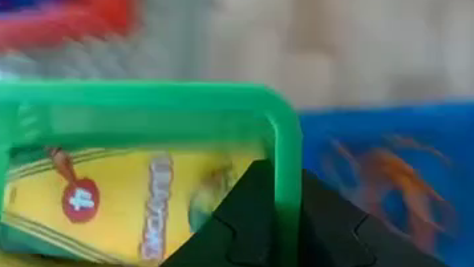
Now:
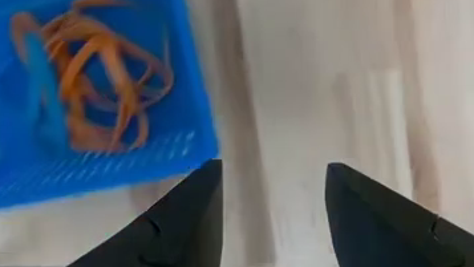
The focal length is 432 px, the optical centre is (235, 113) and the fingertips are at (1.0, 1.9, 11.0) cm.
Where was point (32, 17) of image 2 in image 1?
[345, 147]
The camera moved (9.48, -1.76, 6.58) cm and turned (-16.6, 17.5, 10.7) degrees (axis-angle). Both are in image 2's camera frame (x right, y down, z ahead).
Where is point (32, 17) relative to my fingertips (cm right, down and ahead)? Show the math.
Match in image 1: (345, 147)
Lens distortion: small
Corrected for the turn = (345, 147) rotated by (16.6, -17.5, -10.7) degrees = (204, 12)
Disparity in x = 204 - 32 = 172 px
Pixels from centre = 204 - 235 = -31 px
Depth = (focal length * move right - pixels from centre * move ahead) / disparity = (432 * 9.48 - (-31) * 6.58) / 172 = (4095.36 - (-203.98)) / 172 = 4299.34 / 172 = 25.0 cm
Right of the camera = (x - centre x) * depth / focal length = (32 - 235) * 25.0 / 432 = -11.7 cm
Down from the camera = (y - centre y) * depth / focal length = (17 - 113) * 25.0 / 432 = -5.6 cm
Offset = (right, down, depth) - fingertips = (-11.7, -5.6, 25.0) - (1.0, 1.9, 11.0) = (-12.7, -7.5, 14.0) cm
Between the fingers? no
